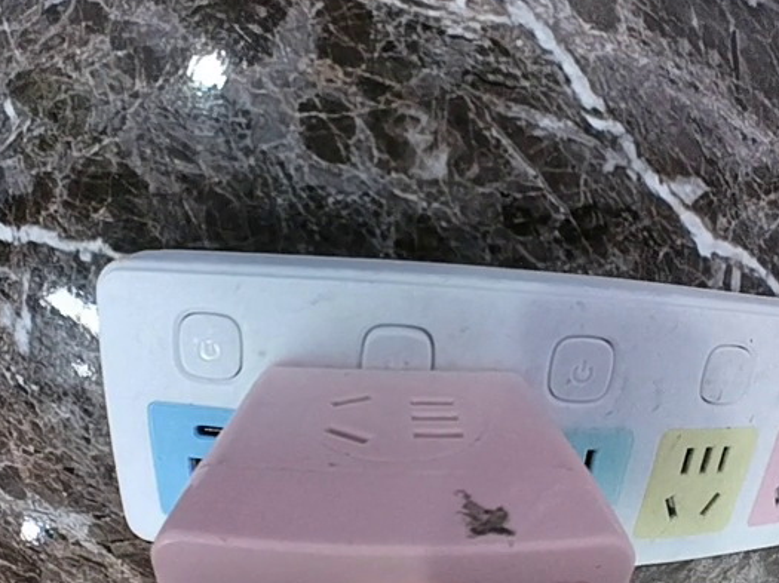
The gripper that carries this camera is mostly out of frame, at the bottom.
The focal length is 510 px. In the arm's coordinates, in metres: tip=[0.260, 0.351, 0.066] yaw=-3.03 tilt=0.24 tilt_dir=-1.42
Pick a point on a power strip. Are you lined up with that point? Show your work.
Power strip: pixel (718, 411)
Spot straight below the gripper: (393, 461)
Error right in the image ≈ 0.080 m
Error up in the image ≈ 0.026 m
Image right, in the arm's axes = (cos(yaw), sin(yaw)) = (cos(-3.03), sin(-3.03)) = (-0.994, -0.111)
Image up, in the arm's axes = (-sin(yaw), cos(yaw)) = (0.111, -0.994)
Move = error right × image right + error up × image up = 0.080 × (-0.994, -0.111) + 0.026 × (0.111, -0.994) = (-0.077, -0.035) m
Target = tip + move = (0.260, 0.351) + (-0.077, -0.035) = (0.183, 0.316) m
Length of the move = √((-0.077)² + (-0.035)²) = 0.085 m
Lined up (within 0.02 m)? 0.085 ≥ 0.02, so no
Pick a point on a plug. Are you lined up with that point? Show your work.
Plug: pixel (376, 522)
Spot straight below the gripper: (393, 461)
Error right in the image ≈ -0.002 m
Error up in the image ≈ 0.037 m, after correcting for the viewing angle (in raw pixels, the point is below the landing spot)
Image right, in the arm's axes = (cos(yaw), sin(yaw)) = (cos(-3.03), sin(-3.03)) = (-0.994, -0.111)
Image up, in the arm's axes = (-sin(yaw), cos(yaw)) = (0.111, -0.994)
Move = error right × image right + error up × image up = -0.002 × (-0.994, -0.111) + 0.037 × (0.111, -0.994) = (0.006, -0.037) m
Target = tip + move = (0.260, 0.351) + (0.006, -0.037) = (0.266, 0.314) m
Length of the move = √(0.006² + (-0.037)²) = 0.037 m
Lined up (within 0.02 m)? 0.037 ≥ 0.02, so no
